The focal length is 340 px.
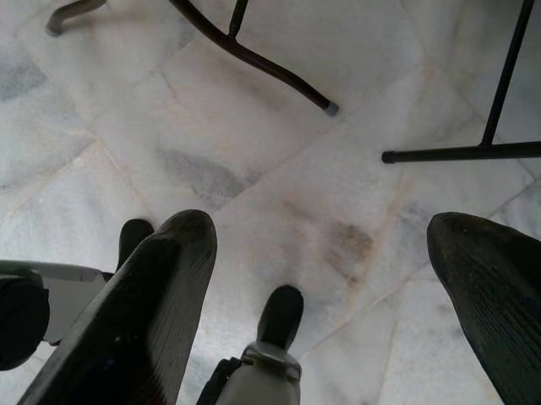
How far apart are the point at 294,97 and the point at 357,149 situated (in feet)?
0.543

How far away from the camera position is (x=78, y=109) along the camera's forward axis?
71.6cm

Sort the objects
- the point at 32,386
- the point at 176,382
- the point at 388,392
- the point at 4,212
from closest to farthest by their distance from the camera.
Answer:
the point at 32,386, the point at 176,382, the point at 388,392, the point at 4,212

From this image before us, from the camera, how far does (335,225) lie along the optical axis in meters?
0.659

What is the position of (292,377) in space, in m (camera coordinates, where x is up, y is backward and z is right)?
(-0.191, -0.366, 0.024)

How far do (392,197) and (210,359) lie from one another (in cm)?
46.8

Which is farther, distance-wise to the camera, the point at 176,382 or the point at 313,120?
the point at 313,120

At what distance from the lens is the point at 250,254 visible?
66.3 centimetres

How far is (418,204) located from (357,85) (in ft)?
0.872

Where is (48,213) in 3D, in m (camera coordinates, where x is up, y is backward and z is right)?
(-0.027, -0.697, -0.455)

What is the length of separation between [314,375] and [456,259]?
2.084 feet

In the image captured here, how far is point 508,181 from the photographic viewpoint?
0.654 meters

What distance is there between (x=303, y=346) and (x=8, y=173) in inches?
27.56

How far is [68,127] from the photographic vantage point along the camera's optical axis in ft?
2.339

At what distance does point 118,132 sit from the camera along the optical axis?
704 mm

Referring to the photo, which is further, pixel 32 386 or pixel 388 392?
pixel 388 392

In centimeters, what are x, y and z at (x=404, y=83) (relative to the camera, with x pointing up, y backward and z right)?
(23.7, -68.2, 27.0)

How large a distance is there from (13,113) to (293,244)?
658 millimetres

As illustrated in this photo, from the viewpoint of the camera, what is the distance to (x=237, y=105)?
69.3 cm

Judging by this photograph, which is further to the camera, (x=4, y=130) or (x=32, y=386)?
(x=4, y=130)

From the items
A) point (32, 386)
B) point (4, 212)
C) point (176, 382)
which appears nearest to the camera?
point (32, 386)

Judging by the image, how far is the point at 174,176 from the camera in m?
0.687

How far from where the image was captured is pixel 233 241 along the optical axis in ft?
2.189
